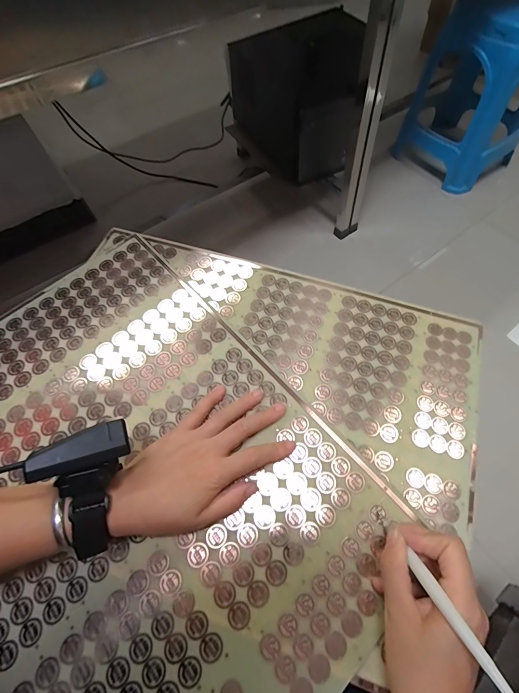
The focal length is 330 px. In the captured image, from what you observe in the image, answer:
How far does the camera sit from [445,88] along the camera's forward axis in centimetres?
126.4

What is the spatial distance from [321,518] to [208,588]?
0.110 meters

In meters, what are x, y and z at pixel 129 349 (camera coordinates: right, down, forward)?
(-0.147, 0.002, 0.400)

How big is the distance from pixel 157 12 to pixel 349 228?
0.717 m

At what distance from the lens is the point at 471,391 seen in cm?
34.6

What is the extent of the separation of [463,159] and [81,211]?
1275 millimetres

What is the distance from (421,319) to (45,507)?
411 mm

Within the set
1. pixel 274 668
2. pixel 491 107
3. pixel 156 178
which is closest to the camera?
pixel 274 668

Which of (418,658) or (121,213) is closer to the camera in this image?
(418,658)

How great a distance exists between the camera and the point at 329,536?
301mm

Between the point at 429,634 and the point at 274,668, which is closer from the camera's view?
the point at 429,634

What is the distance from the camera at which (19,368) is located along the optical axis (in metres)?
0.409

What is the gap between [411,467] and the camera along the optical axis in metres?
0.320

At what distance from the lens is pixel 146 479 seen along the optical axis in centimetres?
30.2

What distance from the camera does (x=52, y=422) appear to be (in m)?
0.376

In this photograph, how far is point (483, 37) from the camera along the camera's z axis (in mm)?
832

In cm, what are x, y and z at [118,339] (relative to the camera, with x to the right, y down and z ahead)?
(-16.5, -1.0, 41.2)

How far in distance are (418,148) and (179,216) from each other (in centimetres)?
88.4

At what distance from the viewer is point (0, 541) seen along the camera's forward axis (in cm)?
26.3

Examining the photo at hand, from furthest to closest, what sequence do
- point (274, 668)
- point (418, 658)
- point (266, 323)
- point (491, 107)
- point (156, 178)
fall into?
point (156, 178) > point (491, 107) > point (266, 323) > point (274, 668) > point (418, 658)

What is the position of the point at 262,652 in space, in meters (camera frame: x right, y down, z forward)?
(0.005, 0.238, 0.273)

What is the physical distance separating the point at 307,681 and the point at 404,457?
19.0 cm
